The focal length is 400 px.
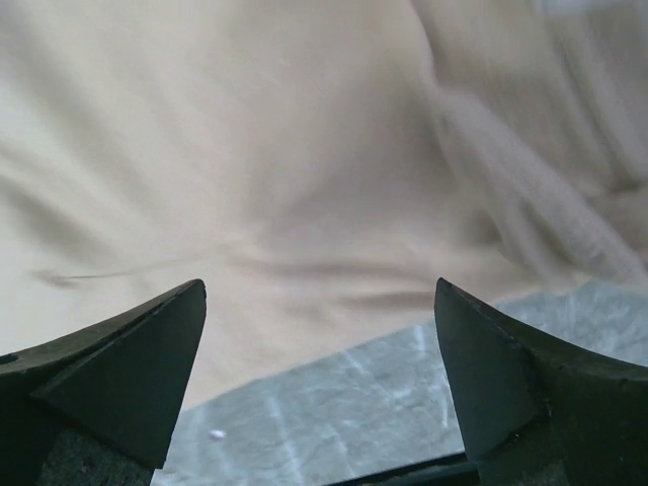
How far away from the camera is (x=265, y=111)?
0.521 ft

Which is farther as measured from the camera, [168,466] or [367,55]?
[168,466]

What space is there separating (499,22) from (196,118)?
0.391ft

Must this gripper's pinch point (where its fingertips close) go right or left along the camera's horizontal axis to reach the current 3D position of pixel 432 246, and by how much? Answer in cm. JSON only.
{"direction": "right", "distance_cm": 5.0}

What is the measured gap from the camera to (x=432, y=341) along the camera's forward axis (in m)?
0.20

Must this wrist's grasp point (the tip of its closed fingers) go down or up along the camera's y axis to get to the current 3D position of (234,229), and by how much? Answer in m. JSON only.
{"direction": "up", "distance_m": 0.024}

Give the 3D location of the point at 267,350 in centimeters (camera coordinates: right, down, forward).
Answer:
(-3.5, 6.0, 21.8)

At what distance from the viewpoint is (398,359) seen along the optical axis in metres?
0.21

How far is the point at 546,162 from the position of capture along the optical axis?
0.15 metres

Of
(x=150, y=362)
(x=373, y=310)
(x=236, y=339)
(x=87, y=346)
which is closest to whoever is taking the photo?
(x=87, y=346)

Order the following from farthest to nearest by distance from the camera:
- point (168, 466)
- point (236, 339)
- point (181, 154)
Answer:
point (168, 466), point (236, 339), point (181, 154)

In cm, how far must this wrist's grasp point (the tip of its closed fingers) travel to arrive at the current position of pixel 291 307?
5.8

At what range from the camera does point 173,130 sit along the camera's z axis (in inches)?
6.59

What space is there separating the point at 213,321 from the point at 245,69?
130mm

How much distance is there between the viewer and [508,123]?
14.8 centimetres

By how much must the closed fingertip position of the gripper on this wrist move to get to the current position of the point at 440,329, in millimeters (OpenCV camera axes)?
(44, 13, -9)

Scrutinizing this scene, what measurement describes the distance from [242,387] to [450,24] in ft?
0.69

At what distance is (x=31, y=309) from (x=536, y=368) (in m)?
0.26

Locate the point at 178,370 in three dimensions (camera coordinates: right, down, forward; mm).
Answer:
(-48, 40, 124)

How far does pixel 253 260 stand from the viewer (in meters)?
0.19

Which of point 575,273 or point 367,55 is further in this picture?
point 575,273

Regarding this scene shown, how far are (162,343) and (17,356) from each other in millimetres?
37

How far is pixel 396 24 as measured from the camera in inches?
5.45

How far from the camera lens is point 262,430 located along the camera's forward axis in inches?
9.91

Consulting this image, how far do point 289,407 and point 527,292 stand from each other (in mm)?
149

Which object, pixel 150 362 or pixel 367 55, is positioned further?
pixel 367 55

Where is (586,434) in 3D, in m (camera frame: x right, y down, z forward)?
(0.039, 0.029, 0.060)
